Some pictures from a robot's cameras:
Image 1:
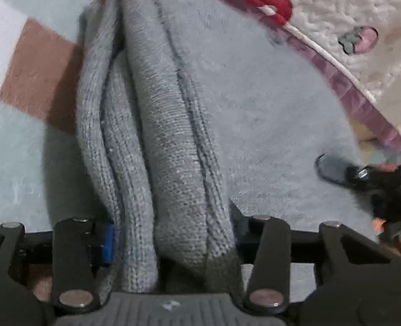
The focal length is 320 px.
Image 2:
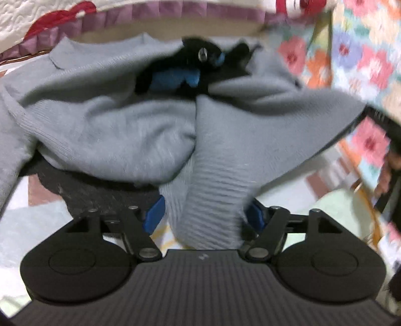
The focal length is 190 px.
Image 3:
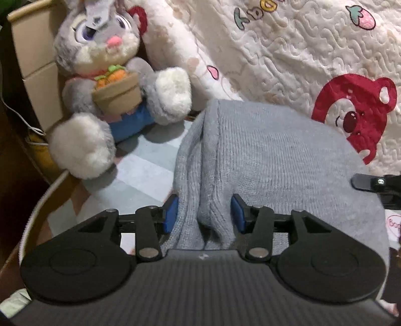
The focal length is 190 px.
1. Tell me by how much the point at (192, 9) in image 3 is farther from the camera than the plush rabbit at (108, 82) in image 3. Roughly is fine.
6 centimetres
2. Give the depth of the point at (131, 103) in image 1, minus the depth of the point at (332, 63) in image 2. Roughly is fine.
-35 centimetres
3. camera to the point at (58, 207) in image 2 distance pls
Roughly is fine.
14 centimetres
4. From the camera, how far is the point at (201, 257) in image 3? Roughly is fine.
6 centimetres
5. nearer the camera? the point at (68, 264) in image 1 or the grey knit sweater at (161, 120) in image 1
The point at (68, 264) in image 1
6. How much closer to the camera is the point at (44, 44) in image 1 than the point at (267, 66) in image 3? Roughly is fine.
17 centimetres
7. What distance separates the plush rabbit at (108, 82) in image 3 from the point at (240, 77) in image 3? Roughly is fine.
27 centimetres
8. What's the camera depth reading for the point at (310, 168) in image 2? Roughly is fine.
33 centimetres
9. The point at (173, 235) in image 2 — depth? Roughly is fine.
16 centimetres
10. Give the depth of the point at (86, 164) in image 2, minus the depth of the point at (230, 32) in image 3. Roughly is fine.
-18 centimetres
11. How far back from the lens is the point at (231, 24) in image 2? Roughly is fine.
42 centimetres
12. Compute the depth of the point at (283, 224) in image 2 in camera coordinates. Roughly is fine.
8 centimetres
